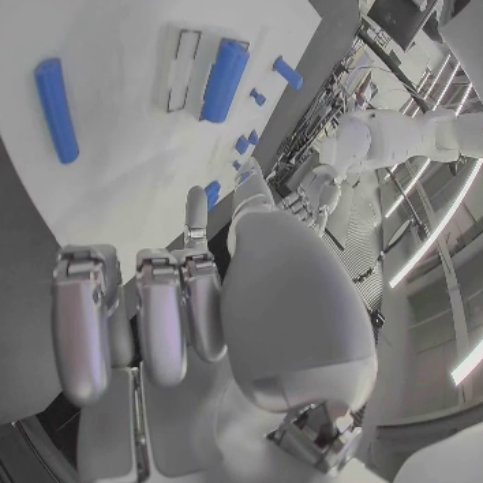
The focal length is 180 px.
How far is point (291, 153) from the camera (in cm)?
86.2
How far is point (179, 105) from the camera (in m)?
0.136
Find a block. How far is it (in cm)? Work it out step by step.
Location: (223, 81)
Endpoints: (209, 120), (238, 41)
Size in pixels = √((238 − 209)² + (120 − 41)²) = 84 px
Real size ≈ 6.3 cm
Distance = focal length × real size ÷ size in pixels = 180 × 6.3 ÷ 84 = 13.5 cm
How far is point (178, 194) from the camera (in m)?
0.268
